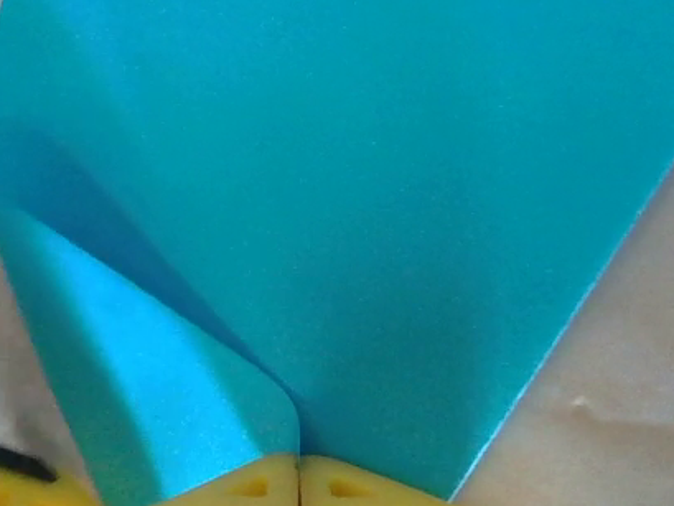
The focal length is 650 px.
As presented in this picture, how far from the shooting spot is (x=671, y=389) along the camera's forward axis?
0.219 feet

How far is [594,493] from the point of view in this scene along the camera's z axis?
7.3cm

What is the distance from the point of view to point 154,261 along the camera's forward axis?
9.8 centimetres

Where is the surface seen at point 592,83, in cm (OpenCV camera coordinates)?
(2.4, -1.6, 6.3)

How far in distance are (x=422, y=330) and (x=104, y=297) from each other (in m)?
0.056

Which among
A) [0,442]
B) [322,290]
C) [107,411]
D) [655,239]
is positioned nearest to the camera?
[655,239]

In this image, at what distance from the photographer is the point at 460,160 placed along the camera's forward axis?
71mm

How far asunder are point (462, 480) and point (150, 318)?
52 millimetres

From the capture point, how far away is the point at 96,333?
0.109m

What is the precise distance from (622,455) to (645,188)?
28 mm

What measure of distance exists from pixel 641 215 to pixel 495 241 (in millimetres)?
15

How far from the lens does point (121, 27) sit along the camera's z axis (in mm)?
91

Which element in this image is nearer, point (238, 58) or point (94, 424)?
point (238, 58)

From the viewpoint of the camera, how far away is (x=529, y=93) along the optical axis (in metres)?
0.066

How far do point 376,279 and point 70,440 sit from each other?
78mm

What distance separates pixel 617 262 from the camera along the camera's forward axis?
0.218 ft

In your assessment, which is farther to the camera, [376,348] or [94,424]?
[94,424]

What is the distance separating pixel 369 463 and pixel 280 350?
0.019m

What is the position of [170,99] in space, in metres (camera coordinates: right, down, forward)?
(-0.023, -0.021, 0.089)

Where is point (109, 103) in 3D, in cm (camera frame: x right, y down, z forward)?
(-3.4, -2.3, 9.5)

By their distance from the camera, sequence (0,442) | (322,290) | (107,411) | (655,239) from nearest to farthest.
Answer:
(655,239)
(322,290)
(107,411)
(0,442)

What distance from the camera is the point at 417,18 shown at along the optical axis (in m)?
0.070

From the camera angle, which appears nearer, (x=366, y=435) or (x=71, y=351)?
(x=366, y=435)
